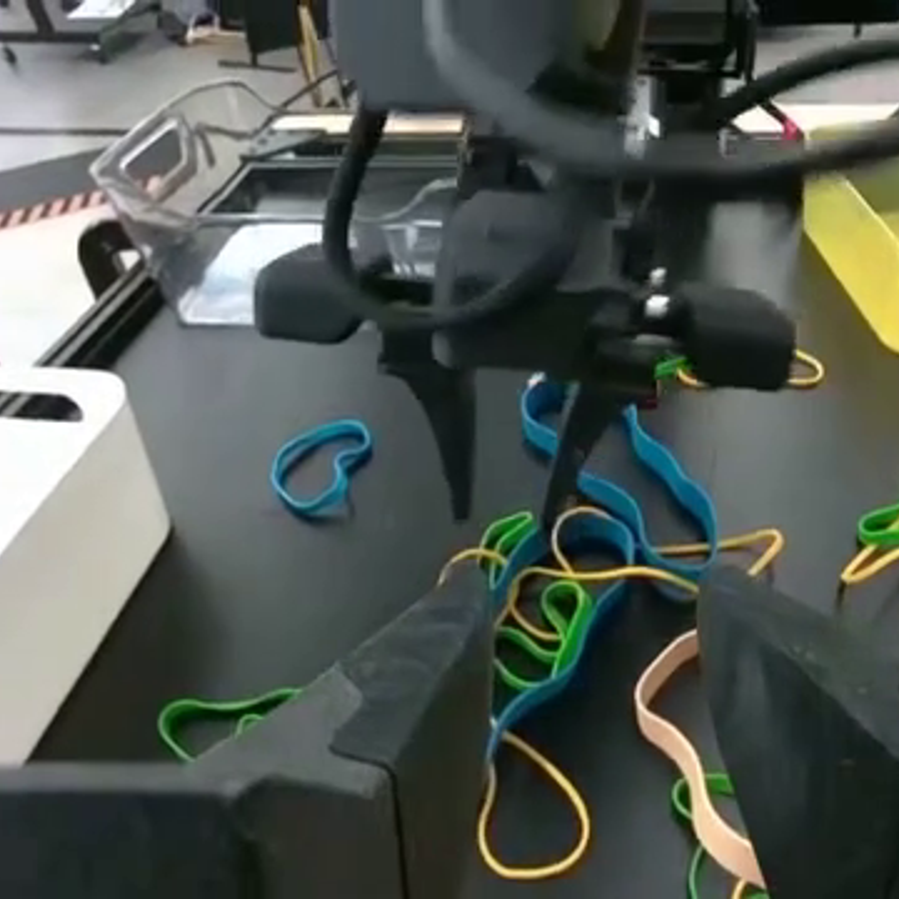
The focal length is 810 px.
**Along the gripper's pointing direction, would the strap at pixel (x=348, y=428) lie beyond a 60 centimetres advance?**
no

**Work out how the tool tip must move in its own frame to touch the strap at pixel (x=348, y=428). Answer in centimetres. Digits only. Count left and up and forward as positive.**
[+11, -8, +33]

